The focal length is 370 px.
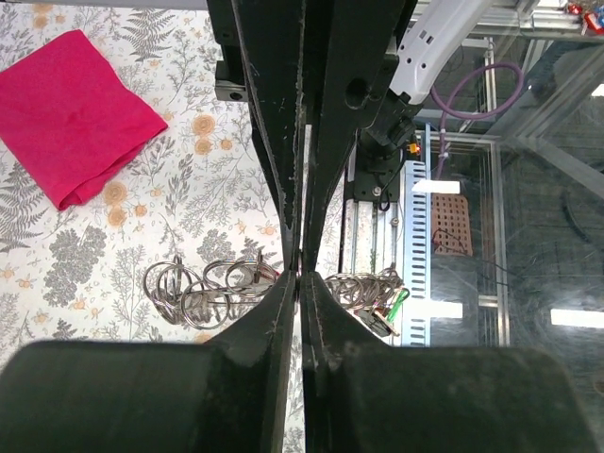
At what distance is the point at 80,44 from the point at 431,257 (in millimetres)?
712

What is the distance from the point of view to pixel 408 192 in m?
0.573

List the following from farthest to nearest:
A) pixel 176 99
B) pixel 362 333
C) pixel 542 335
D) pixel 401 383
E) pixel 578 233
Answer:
pixel 176 99
pixel 578 233
pixel 542 335
pixel 362 333
pixel 401 383

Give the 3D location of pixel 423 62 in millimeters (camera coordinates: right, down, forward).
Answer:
(139, -197, 426)

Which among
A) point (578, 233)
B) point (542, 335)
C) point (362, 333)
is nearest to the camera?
point (362, 333)

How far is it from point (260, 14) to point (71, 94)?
0.673 meters

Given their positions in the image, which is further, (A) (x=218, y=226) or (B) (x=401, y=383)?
(A) (x=218, y=226)

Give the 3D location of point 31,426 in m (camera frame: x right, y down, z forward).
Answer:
(-0.022, 0.016, 0.029)

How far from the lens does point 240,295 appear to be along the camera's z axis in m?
0.531

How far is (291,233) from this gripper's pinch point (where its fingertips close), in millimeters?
18

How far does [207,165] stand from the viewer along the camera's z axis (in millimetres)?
596

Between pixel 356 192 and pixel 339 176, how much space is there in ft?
1.420

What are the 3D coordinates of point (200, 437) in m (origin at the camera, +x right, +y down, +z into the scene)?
(-0.012, 0.023, 0.041)

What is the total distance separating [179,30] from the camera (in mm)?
674

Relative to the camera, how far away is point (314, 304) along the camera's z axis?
0.106 metres

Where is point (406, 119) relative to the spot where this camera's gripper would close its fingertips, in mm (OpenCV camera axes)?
(134, -162, 317)

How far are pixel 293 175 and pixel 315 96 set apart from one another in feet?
0.093

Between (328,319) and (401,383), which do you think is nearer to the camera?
(401,383)

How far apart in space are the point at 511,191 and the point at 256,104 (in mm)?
567

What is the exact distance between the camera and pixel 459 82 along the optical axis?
0.635m

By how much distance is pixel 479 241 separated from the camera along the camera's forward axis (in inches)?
21.63

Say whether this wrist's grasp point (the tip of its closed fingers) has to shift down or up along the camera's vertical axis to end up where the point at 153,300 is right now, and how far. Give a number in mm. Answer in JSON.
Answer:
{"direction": "down", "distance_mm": 81}

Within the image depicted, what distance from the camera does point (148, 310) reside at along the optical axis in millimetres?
536

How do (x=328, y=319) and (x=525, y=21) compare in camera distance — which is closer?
(x=328, y=319)

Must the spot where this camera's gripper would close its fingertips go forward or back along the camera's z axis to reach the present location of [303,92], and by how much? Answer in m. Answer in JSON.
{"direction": "back", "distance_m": 0.025}

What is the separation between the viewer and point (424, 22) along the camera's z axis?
0.413 m

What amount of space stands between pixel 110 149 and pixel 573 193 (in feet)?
2.427
